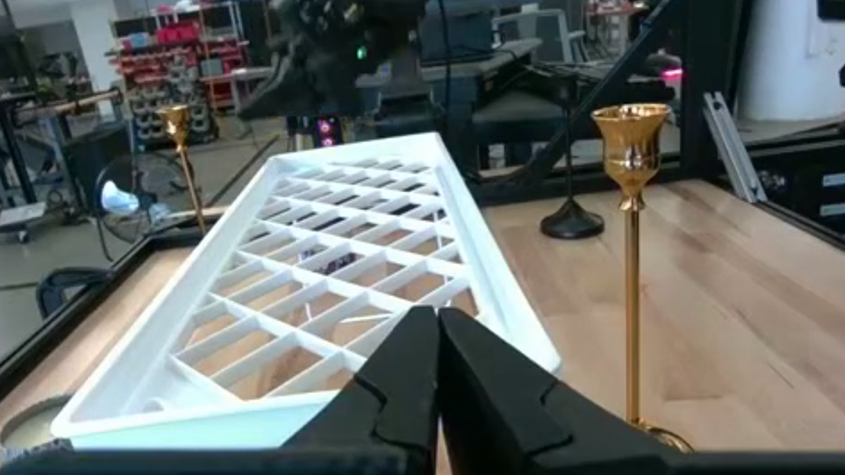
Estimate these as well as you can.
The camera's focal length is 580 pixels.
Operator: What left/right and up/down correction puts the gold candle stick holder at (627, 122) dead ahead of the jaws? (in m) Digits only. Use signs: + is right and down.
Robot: [+0.09, -0.01]
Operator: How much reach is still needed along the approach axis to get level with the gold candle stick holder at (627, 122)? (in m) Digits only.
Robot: 0.15
